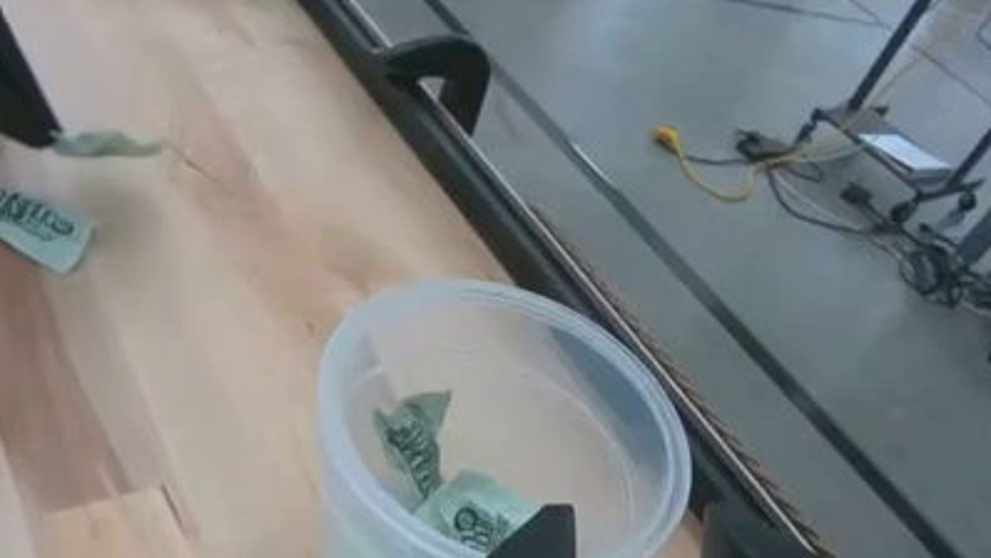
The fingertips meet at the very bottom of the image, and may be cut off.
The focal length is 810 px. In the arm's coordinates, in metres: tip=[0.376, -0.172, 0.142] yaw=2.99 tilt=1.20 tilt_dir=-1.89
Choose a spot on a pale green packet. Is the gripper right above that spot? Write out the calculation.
Pale green packet: pixel (43, 227)
Going straight down, the gripper lands: below the picture
Gap right in the picture ≈ -0.165 m
Gap up in the picture ≈ 0.202 m
Picture right, in the arm's axes = (cos(yaw), sin(yaw)) = (cos(2.99), sin(2.99)) = (-0.989, 0.151)
Picture up, in the arm's axes = (-sin(yaw), cos(yaw)) = (-0.151, -0.989)
Move = gap right × picture right + gap up × picture up = -0.165 × (-0.989, 0.151) + 0.202 × (-0.151, -0.989) = (0.133, -0.225) m
Target = tip + move = (0.376, -0.172) + (0.133, -0.225) = (0.509, -0.397) m
Distance to move = √(0.133² + (-0.225)²) = 0.261 m
Lined up (within 0.02 m)? 0.261 ≥ 0.02, so no
